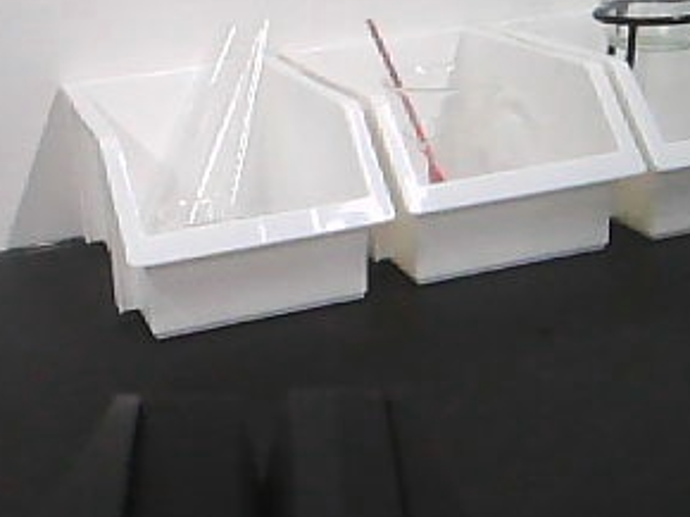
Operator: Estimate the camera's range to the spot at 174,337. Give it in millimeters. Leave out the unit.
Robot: 652
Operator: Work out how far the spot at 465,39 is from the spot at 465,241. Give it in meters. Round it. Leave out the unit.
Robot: 0.23
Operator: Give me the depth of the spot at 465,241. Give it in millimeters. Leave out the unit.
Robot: 697
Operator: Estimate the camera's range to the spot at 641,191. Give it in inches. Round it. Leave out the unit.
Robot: 29
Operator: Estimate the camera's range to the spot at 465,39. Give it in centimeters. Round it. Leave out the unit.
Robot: 87
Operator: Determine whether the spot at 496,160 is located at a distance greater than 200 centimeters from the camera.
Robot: no
